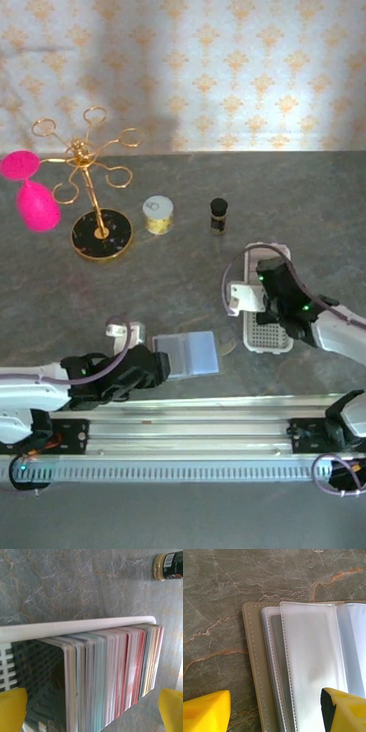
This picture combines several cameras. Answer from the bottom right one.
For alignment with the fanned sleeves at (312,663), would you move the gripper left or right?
Hmm, right.
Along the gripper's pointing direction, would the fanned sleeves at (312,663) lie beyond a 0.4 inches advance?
yes
